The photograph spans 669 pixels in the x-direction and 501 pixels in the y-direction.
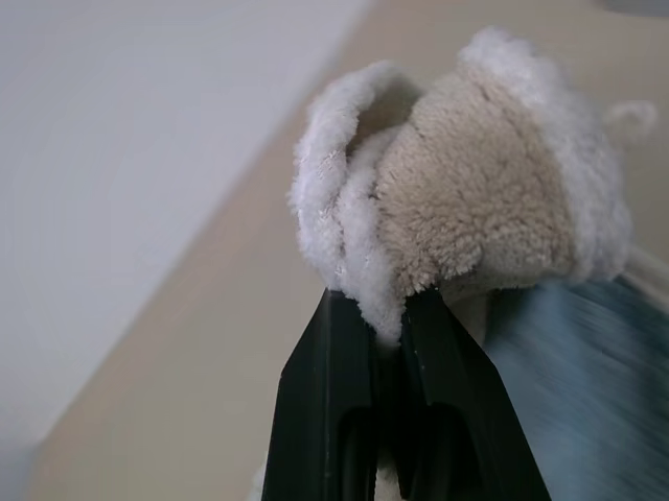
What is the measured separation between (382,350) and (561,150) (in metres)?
0.05

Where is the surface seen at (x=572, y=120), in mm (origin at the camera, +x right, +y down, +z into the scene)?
(42, -22, 72)

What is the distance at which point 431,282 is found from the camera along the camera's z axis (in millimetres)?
69

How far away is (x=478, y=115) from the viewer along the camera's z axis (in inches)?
2.97

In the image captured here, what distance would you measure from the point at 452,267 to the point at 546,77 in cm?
3.9

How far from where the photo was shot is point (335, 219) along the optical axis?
2.75 inches

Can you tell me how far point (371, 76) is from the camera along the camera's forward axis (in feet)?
0.28

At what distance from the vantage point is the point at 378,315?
0.07 m

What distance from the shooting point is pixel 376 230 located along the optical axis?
69mm

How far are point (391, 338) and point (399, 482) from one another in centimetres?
2.3

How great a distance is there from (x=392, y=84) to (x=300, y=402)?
0.06 metres

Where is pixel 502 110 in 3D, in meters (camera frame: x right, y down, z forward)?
(0.031, -0.025, 0.075)

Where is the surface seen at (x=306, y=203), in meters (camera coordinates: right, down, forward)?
(-0.004, -0.008, 0.072)

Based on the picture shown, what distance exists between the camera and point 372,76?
0.08 metres

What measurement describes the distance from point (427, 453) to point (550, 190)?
0.05 m

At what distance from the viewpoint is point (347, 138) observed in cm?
7.5

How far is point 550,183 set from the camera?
0.07 m
